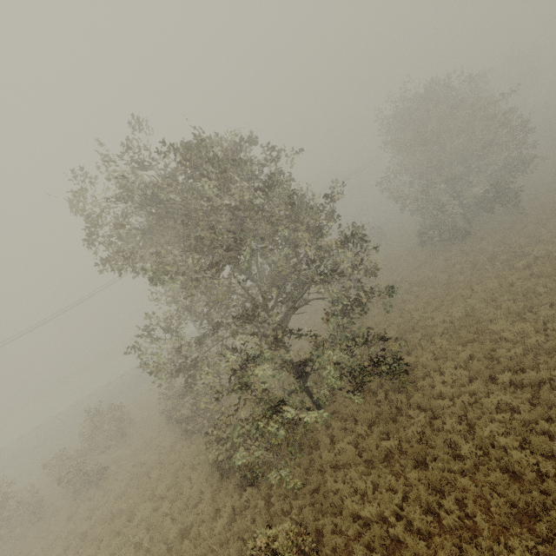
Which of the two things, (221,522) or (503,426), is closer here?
(503,426)

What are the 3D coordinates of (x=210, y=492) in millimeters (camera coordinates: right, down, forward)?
(-3092, 9834, 12766)

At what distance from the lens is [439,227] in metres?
26.3

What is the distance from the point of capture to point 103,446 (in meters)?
21.8

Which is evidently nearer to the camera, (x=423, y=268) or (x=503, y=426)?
(x=503, y=426)

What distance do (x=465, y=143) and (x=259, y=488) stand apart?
3085cm

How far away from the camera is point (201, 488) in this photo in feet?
43.3

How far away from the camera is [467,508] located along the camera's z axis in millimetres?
7957

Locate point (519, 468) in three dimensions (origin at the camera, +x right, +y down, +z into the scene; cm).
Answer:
(698, 552, 805)

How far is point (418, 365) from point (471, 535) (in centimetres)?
700

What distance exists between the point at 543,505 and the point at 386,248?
105 ft

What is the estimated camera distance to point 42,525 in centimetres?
1650

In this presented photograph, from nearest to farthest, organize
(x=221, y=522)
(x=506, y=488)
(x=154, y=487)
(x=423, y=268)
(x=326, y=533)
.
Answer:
(x=506, y=488)
(x=326, y=533)
(x=221, y=522)
(x=154, y=487)
(x=423, y=268)

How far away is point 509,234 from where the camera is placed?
74.7 ft

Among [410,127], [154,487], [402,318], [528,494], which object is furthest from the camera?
[410,127]

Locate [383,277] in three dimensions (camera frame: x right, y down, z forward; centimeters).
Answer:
(995, -4, 2620)

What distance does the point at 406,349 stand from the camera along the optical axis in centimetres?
1555

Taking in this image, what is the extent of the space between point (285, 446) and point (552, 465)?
9241 mm

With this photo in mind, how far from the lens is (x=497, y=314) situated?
1455cm

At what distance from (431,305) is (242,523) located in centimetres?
1550

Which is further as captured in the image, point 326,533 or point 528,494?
point 326,533

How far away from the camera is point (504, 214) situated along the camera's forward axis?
90.2 feet
